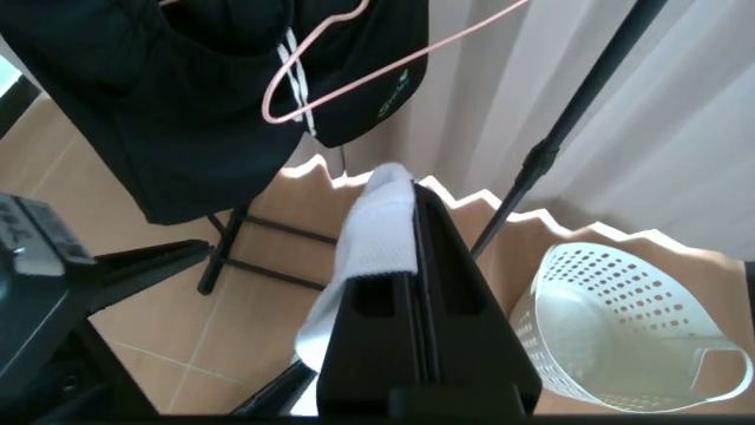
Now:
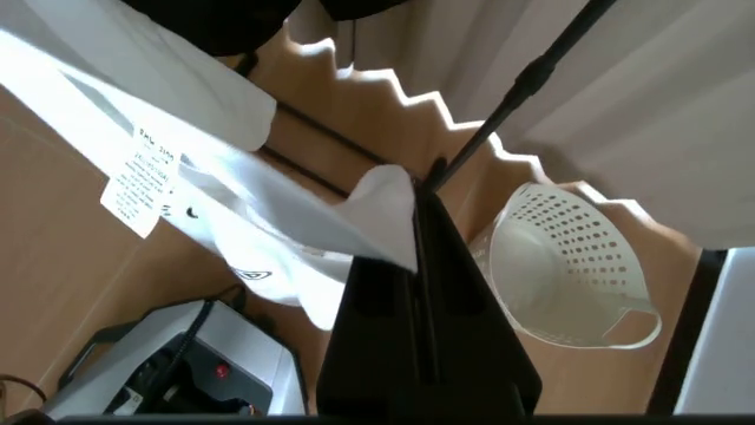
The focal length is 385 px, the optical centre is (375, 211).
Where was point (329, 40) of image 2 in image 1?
[318, 157]
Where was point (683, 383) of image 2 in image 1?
out of view
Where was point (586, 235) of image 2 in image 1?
[626, 280]
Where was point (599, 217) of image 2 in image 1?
[632, 259]
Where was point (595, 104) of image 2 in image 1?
[587, 153]
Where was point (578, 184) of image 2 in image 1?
[594, 227]
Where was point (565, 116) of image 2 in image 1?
[562, 170]
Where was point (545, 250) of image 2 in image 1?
[588, 305]
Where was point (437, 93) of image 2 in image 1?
[431, 177]
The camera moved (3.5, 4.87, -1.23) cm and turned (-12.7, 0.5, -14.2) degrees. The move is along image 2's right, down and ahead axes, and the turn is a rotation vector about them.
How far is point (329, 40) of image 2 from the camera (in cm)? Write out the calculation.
Match in image 1: (318, 157)
Lens distortion: small
Without the rotation = (318, 157) rotated by (12.7, -0.5, 14.2) degrees = (338, 52)
Shift in y = 52 − 40 = 12 px
Pixels from centre = 52 − 211 = -159 px
Depth = (focal length × move down − pixels from centre × move ahead) / shift = (385 × 4.87 − (-159) × (-1.23)) / 12 = (1874.95 − 195.57) / 12 = 1679.38 / 12 = 139.9 cm
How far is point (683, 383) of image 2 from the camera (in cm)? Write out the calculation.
Match in image 1: out of view, so can't triangulate
Estimated depth ≈ 118.6 cm
